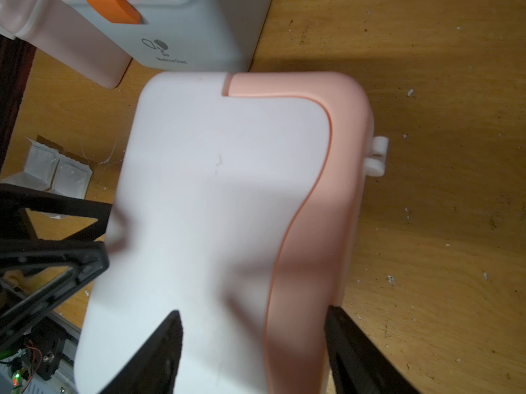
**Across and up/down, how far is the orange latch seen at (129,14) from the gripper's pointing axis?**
It's 12.6 cm left and 14.2 cm up in the gripper's frame.

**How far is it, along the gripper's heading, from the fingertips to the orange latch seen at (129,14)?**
21.4 cm more.

